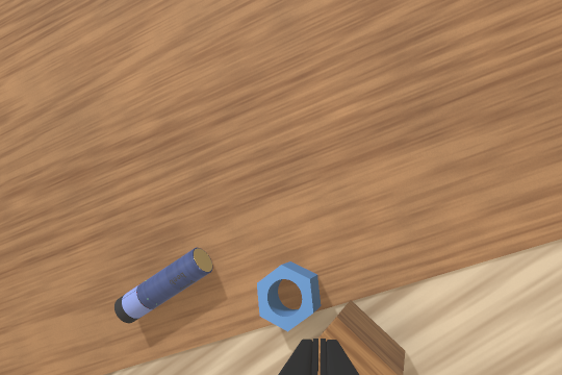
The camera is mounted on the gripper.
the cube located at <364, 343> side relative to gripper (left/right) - right
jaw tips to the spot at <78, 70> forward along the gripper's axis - 14.4 cm
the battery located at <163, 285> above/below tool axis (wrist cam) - up: 0.3 cm
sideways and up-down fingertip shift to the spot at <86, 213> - left: 16.8 cm and up: 4.5 cm
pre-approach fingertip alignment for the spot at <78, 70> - left: 18.2 cm and up: 15.1 cm
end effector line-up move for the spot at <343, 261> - right: 1.4 cm and up: 1.9 cm
